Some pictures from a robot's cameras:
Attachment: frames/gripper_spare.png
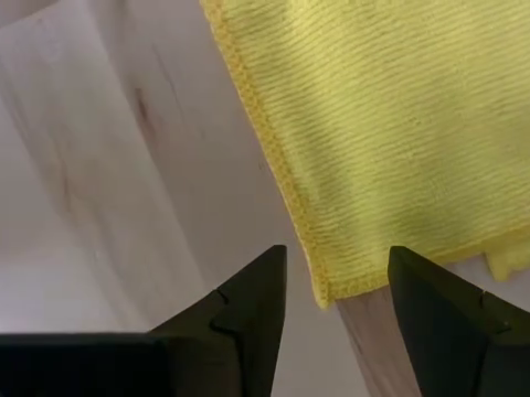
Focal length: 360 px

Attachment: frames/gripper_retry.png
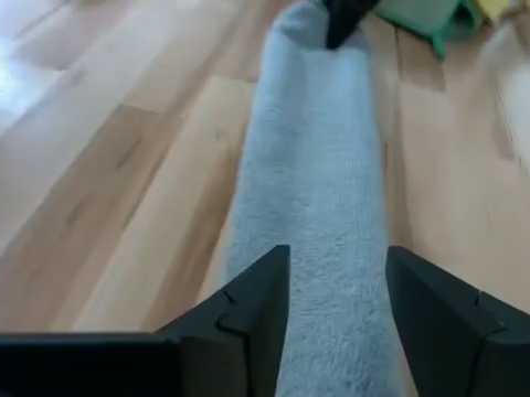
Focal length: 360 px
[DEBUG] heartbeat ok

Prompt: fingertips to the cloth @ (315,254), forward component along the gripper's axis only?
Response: 5.8 cm

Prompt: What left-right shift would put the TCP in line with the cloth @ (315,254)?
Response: Left 0.9 cm

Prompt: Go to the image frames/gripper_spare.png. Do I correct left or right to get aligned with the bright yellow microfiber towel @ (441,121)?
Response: Right

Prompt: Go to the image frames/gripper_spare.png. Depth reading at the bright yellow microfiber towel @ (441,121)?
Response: 11.3 cm

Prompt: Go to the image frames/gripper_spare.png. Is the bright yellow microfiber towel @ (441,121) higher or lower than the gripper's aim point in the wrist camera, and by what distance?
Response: Up 4.0 cm

